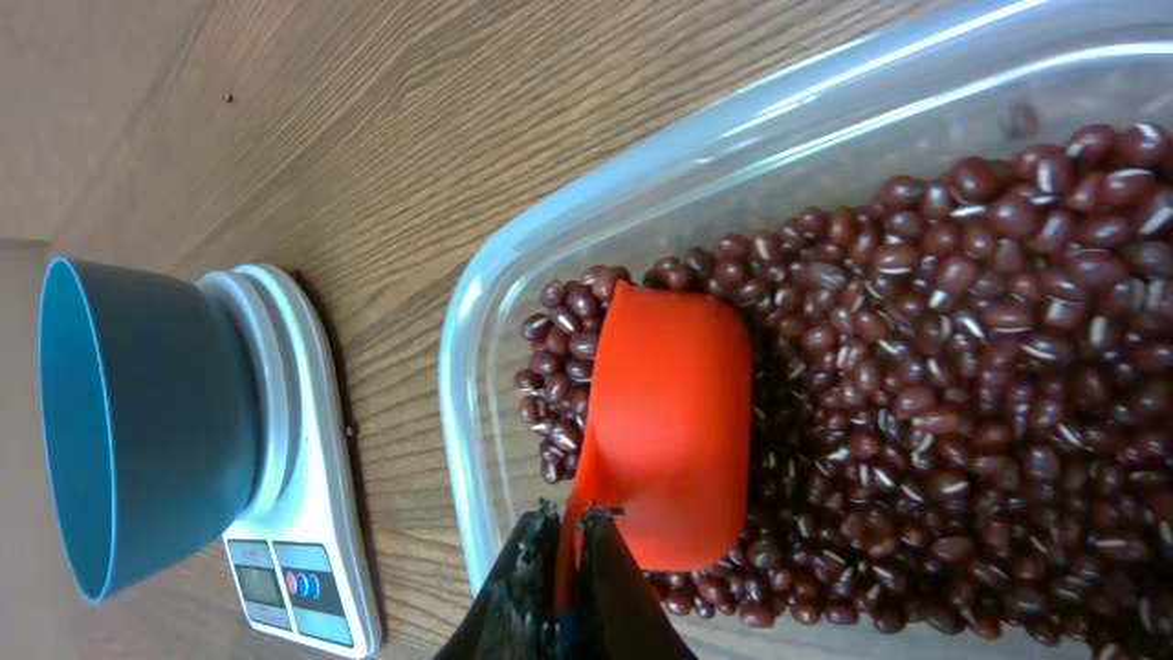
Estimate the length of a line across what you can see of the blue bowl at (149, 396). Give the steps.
Physical span ≈ 13.9 cm
Edge pixels: (131, 270), (168, 564)
Span in pixels = √((168 - 131)² + (564 - 270)²) = 296 px
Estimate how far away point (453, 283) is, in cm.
25.7
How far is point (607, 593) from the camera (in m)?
0.066
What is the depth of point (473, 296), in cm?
13.2
